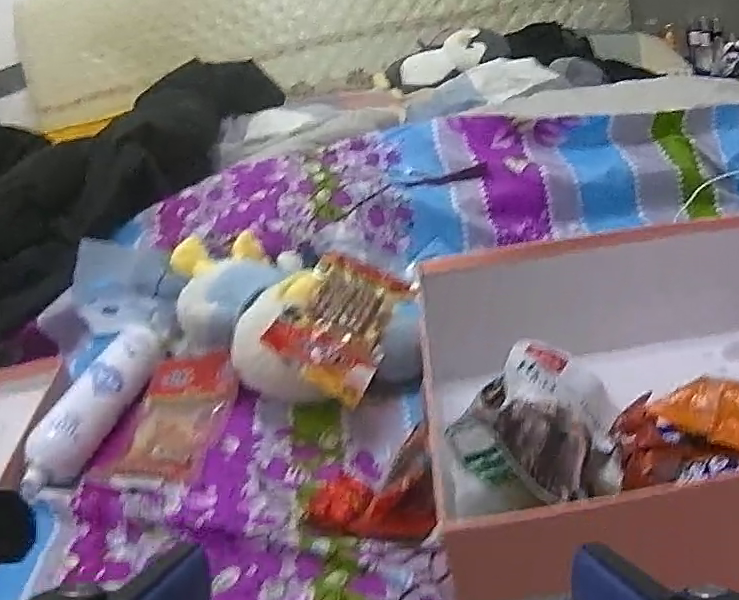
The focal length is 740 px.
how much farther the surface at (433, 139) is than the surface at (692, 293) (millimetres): 322
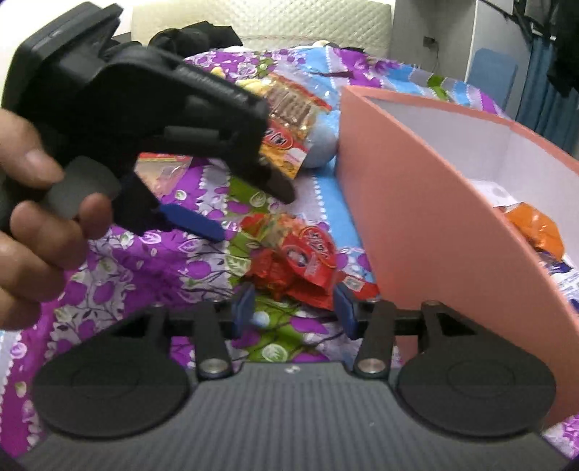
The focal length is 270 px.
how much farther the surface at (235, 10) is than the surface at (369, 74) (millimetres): 768
